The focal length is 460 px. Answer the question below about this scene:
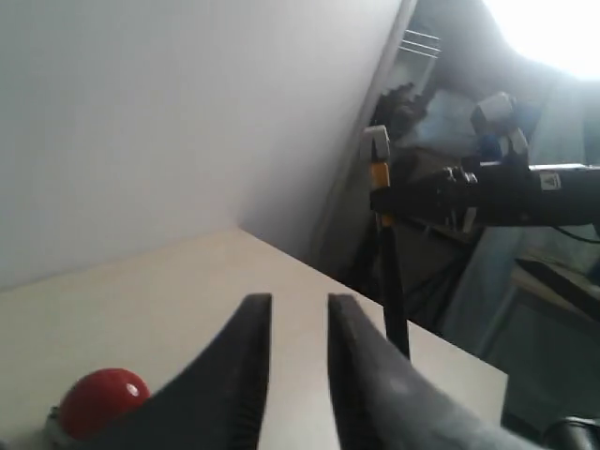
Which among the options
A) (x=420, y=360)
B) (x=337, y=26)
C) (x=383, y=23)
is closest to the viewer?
(x=420, y=360)

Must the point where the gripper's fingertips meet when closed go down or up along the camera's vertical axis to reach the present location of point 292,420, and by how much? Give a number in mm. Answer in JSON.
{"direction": "down", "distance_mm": 243}

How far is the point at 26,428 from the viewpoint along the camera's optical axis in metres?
0.47

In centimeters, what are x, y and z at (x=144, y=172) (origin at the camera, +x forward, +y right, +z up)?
(77.9, -25.8, 5.2)

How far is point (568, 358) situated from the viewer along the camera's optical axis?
6.031 feet

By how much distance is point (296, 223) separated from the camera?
1.44m

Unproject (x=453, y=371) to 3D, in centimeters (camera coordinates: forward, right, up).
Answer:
(81.3, 27.1, -29.3)

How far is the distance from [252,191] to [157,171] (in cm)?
35.0

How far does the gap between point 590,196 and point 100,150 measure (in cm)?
61.3

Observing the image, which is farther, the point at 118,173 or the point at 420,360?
the point at 420,360

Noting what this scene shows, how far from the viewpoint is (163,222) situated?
881mm

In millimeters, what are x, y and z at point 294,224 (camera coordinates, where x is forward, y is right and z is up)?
(1431, -11, -64)

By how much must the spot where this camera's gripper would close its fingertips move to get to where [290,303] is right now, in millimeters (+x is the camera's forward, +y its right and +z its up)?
(737, -17, -152)

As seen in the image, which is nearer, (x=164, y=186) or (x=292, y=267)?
(x=164, y=186)

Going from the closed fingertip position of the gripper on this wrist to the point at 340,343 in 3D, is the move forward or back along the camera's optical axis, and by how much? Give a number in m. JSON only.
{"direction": "back", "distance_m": 0.021}

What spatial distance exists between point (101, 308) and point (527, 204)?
583mm

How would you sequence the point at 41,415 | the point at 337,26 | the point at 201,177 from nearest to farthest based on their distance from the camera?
the point at 41,415
the point at 201,177
the point at 337,26

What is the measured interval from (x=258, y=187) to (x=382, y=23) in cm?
61.2

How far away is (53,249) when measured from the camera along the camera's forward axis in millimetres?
691

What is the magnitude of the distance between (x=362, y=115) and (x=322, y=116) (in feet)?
0.81

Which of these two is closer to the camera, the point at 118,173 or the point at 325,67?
the point at 118,173

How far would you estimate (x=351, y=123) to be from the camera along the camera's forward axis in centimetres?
147.0

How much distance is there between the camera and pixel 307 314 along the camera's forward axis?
0.84 metres

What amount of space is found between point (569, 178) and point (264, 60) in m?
0.67

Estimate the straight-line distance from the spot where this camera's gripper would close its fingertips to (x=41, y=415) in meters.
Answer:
0.50

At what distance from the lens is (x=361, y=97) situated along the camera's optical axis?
1446mm

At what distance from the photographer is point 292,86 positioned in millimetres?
1072
